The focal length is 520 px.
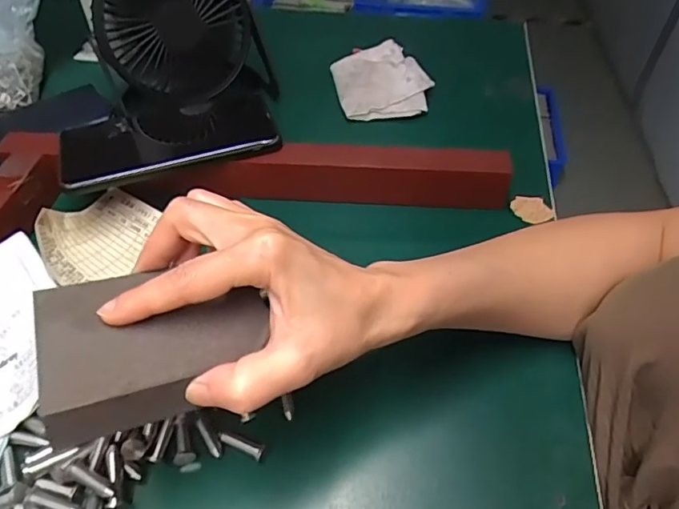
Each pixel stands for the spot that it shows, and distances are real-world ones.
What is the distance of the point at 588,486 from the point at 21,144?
45.4cm

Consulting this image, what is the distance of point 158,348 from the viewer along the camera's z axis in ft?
0.729

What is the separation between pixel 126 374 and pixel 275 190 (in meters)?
0.224

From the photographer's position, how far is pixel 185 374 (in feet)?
0.700

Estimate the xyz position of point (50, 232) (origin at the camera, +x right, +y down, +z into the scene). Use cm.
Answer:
(-20.8, -1.6, 37.4)

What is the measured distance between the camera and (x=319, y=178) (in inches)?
15.46

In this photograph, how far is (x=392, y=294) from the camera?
0.253 m

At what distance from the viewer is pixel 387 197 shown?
0.401 meters

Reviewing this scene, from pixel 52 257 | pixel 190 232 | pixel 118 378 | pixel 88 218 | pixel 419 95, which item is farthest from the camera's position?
pixel 419 95

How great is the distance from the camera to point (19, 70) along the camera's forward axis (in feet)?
1.632

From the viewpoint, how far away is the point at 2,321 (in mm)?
310

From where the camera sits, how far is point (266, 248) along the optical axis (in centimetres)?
22.0

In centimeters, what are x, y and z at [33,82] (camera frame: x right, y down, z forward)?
(-29.7, -16.7, 50.4)

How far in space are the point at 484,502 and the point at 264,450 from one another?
0.384 ft

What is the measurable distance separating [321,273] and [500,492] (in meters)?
0.151

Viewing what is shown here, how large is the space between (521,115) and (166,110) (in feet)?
1.122

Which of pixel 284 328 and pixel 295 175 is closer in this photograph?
pixel 284 328

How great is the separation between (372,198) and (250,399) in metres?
0.231

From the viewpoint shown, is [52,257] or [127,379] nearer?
[127,379]

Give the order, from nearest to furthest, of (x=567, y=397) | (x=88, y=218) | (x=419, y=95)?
(x=567, y=397)
(x=88, y=218)
(x=419, y=95)

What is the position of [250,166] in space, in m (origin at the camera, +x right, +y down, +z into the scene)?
(-0.067, -0.066, 0.389)

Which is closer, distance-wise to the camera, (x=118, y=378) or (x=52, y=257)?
(x=118, y=378)

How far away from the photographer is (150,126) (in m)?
0.480
